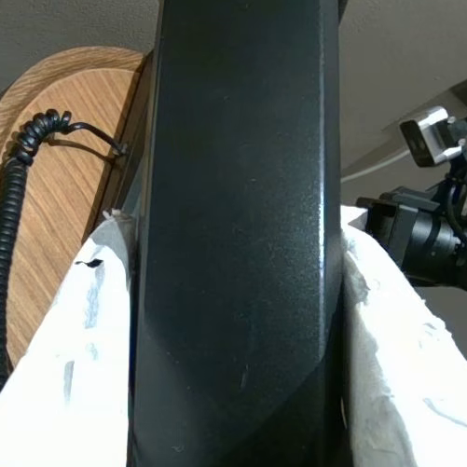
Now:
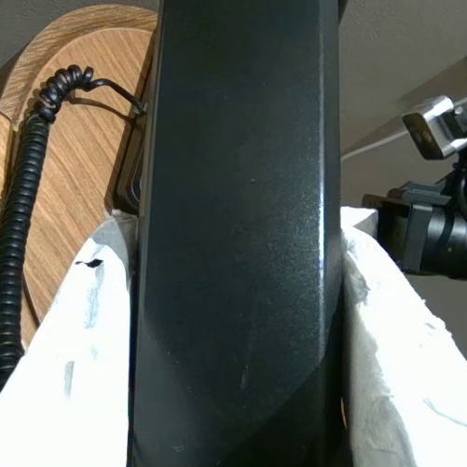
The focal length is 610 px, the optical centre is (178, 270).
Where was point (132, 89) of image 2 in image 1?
[112, 130]
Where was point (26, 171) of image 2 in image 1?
[6, 211]
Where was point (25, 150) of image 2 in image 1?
[5, 192]
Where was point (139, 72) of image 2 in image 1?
[120, 111]
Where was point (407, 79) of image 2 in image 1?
[393, 110]
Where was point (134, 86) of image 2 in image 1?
[114, 126]
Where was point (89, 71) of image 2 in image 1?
[67, 115]
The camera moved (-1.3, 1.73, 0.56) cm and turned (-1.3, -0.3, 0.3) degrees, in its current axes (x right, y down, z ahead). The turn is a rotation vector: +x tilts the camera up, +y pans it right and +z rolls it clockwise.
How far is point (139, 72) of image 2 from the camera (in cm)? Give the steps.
Match in image 1: (120, 111)
Lens distortion: small
Without the rotation = (120, 111) rotated by (1.3, 0.3, -0.3) degrees = (122, 97)
Disparity in y = 97 - 72 = 25 px
Pixels from centre = 97 - 270 = -173 px
Depth = (focal length * move down - pixels from centre * move ahead) / disparity = (610 * 1.73 - (-173) * 0.56) / 25 = (1055.3 - (-96.88)) / 25 = 1152.18 / 25 = 46.1 cm
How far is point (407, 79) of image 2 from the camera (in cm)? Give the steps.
Match in image 1: (393, 110)
Lens distortion: small
Without the rotation = (393, 110) rotated by (1.3, 0.3, -0.3) degrees = (397, 94)
Disparity in y = 94 - 79 = 15 px
Pixels from centre = 94 - 270 = -176 px
Depth = (focal length * move down - pixels from centre * move ahead) / disparity = (610 * 1.73 - (-176) * 0.56) / 15 = (1055.3 - (-98.56)) / 15 = 1153.86 / 15 = 76.9 cm
